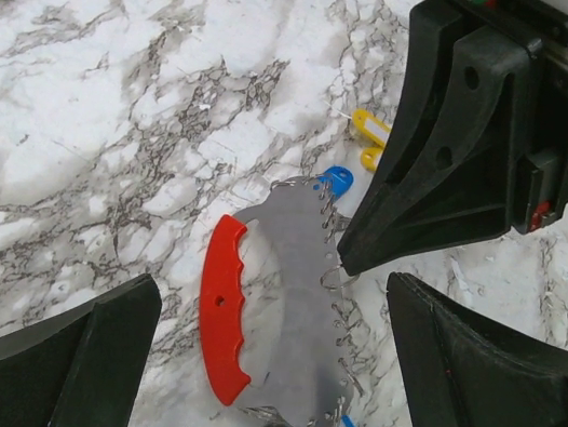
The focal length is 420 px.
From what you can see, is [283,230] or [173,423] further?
[283,230]

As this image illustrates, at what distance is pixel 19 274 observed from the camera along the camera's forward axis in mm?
252

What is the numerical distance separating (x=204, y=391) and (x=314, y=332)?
0.074 metres

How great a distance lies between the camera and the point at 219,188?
303 mm

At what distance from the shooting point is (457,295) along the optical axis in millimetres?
297

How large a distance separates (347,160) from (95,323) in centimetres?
26.2

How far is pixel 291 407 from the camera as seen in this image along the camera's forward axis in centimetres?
21.3

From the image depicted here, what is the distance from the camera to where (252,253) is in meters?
0.283

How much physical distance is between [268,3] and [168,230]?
0.250m

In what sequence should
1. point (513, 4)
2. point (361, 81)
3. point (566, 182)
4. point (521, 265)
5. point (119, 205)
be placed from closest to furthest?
point (513, 4), point (566, 182), point (119, 205), point (521, 265), point (361, 81)

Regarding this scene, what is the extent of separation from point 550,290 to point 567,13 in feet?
0.821

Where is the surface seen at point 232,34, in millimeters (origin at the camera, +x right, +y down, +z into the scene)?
(-45, -157, 378)

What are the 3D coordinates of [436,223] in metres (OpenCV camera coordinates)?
(0.074, 0.005, 0.202)

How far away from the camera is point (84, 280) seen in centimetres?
25.7

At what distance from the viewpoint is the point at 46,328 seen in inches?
3.73

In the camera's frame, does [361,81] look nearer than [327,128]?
No

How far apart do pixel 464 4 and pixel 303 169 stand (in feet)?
0.616

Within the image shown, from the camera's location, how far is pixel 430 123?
0.172 meters

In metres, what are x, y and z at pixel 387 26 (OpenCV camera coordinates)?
(0.102, -0.185, 0.422)

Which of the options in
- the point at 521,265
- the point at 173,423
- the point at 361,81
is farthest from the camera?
the point at 361,81

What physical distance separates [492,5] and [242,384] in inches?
8.24

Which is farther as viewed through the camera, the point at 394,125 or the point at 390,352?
the point at 390,352

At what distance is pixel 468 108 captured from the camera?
0.144 m
